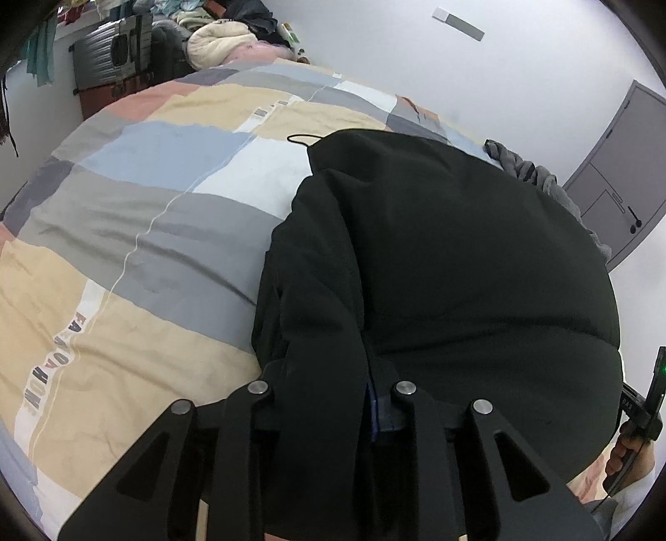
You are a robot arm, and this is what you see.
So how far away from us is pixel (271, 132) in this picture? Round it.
13 in

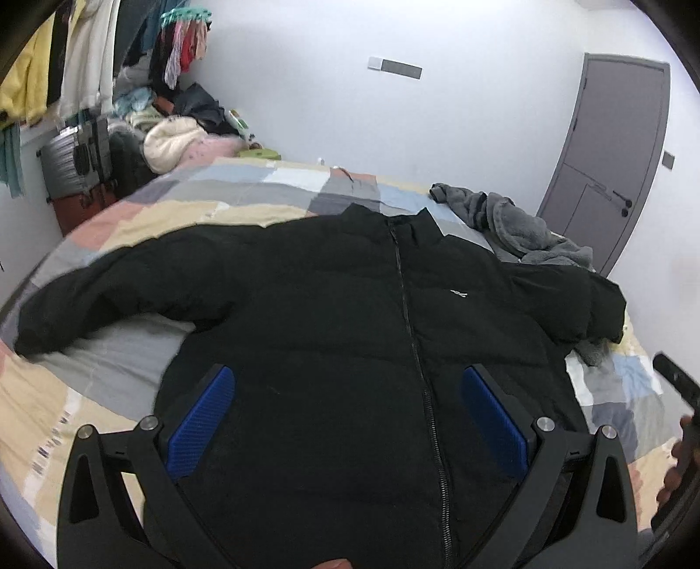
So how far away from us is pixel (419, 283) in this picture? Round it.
17 in

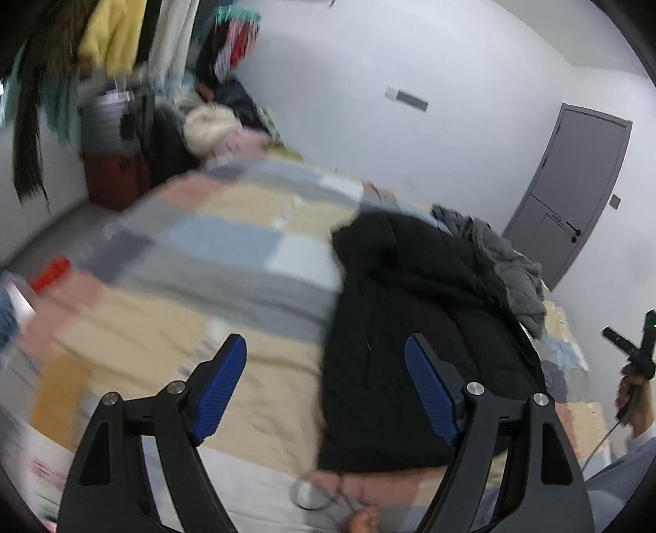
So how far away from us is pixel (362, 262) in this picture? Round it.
19 in

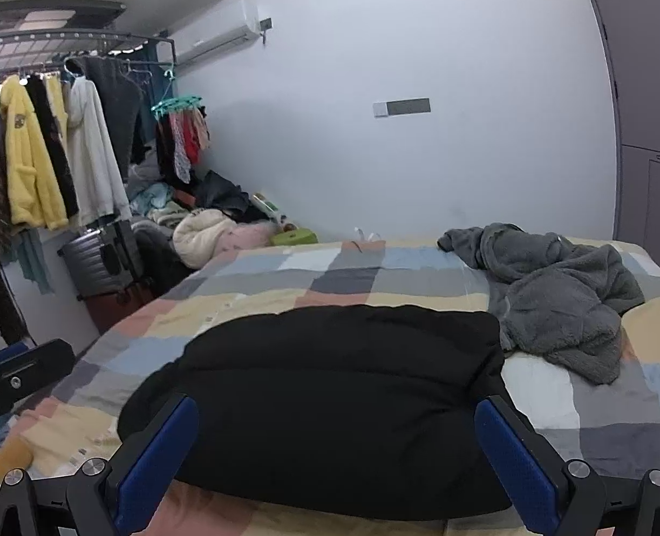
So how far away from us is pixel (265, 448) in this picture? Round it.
12 in

